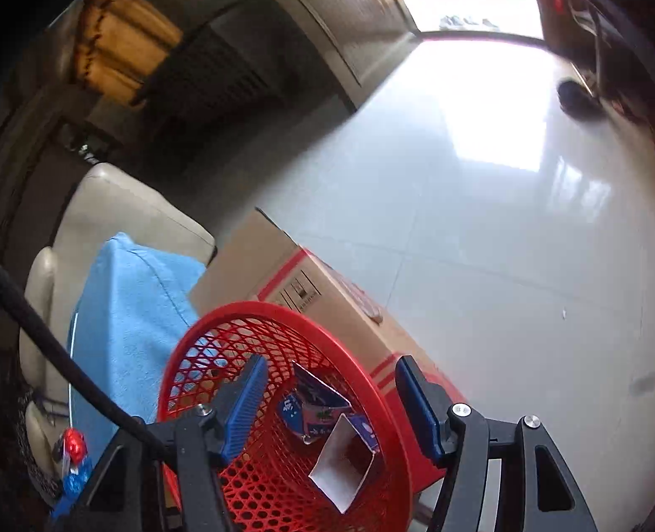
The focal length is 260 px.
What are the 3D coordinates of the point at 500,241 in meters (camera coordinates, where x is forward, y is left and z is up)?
(0.512, -0.411, 0.069)

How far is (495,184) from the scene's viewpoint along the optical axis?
56.8 cm

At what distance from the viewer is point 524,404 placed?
0.999 feet

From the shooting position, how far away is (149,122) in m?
2.997

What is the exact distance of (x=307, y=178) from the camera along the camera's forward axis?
1.047m

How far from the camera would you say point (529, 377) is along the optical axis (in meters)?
0.322

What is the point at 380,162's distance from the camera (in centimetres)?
86.2

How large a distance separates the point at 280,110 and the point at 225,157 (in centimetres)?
53.3

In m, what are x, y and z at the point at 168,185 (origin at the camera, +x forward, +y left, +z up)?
(2.187, 1.621, 0.864)

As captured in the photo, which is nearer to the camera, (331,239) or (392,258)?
(392,258)

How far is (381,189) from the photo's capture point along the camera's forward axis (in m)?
0.791

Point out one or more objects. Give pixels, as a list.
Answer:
- red plastic mesh basket [379,397]

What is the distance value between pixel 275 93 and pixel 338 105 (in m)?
0.807

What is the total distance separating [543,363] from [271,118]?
1874mm

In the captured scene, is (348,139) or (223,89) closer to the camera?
(348,139)

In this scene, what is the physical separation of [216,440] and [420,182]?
0.771 m

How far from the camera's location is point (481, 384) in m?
0.380

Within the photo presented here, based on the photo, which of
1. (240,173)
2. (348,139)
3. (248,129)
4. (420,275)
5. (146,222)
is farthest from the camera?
(248,129)
